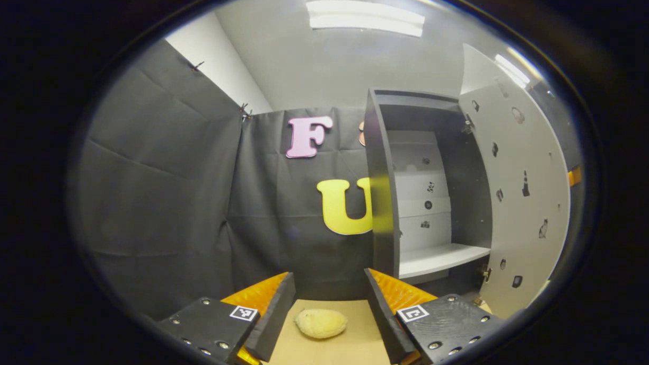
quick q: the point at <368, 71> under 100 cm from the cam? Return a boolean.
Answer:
False
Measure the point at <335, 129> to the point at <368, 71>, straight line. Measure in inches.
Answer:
66.9 in.
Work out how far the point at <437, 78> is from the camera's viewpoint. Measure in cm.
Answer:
165.1 cm.
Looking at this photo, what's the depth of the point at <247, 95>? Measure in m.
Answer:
1.793 m.
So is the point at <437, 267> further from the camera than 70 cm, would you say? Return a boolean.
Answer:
False
